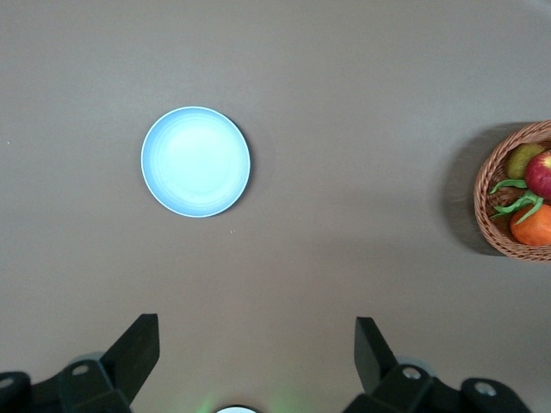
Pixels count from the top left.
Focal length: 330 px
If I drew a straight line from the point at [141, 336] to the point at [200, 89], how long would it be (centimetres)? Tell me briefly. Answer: roughly 54.2 centimetres
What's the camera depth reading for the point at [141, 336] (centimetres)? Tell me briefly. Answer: Roughly 13.2 centimetres from the viewpoint.
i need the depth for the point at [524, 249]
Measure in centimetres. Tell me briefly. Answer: Its depth is about 58.1 centimetres.
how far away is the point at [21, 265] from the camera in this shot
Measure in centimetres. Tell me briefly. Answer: Roughly 66.6 centimetres.
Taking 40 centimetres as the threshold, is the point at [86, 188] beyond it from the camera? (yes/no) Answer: Yes
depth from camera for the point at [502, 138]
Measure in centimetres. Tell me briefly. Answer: I'd estimate 59.5 centimetres.
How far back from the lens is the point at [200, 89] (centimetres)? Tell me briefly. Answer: Its depth is about 59.6 centimetres.
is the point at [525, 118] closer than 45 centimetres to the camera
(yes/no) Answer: No
